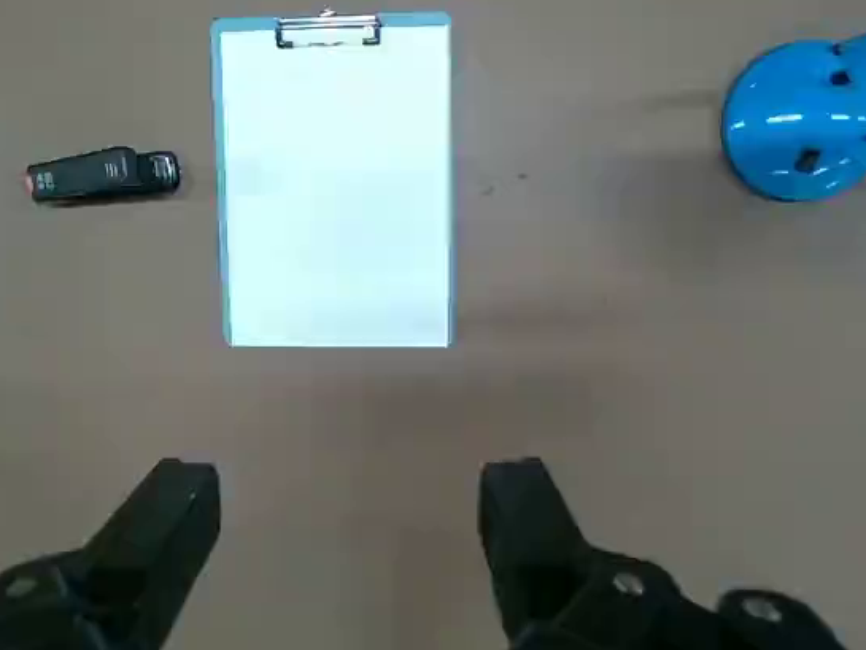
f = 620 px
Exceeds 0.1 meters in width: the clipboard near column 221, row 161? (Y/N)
Y
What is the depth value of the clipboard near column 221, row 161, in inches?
22.8 inches
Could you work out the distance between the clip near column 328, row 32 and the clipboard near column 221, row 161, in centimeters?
15.4 centimeters
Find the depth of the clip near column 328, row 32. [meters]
0.557 meters
